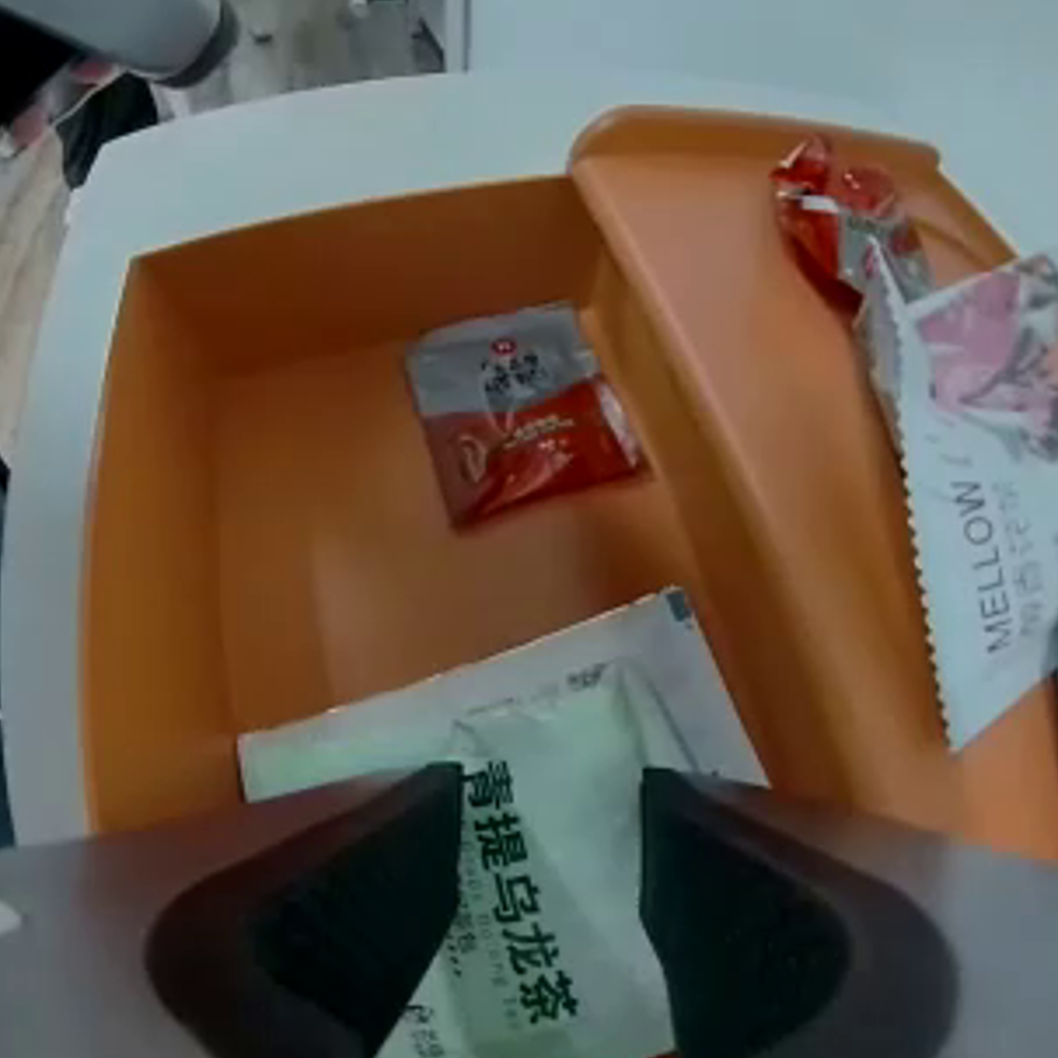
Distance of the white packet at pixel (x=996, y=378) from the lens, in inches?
It's roughly 3.5 inches from the lens.
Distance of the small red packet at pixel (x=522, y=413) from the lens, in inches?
It's roughly 6.2 inches from the lens.
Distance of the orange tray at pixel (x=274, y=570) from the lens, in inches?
It's roughly 5.3 inches from the lens.
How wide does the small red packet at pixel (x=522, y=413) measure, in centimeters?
It's about 5.7 centimeters across.
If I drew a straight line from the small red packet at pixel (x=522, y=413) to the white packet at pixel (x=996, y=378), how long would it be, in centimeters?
Close to 12.3 centimeters.
